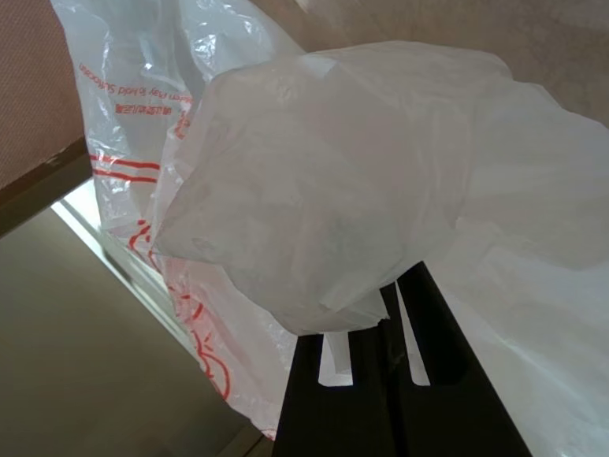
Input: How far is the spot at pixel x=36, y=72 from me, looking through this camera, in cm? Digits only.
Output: 26.6
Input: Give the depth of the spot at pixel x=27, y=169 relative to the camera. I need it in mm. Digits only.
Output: 286
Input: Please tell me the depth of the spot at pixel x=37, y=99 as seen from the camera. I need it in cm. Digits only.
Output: 27.2
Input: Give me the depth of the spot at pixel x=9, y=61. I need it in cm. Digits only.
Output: 25.3
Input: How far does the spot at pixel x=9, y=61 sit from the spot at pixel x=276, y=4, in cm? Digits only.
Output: 13.3
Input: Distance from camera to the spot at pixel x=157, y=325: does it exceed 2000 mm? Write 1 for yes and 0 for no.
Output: 0
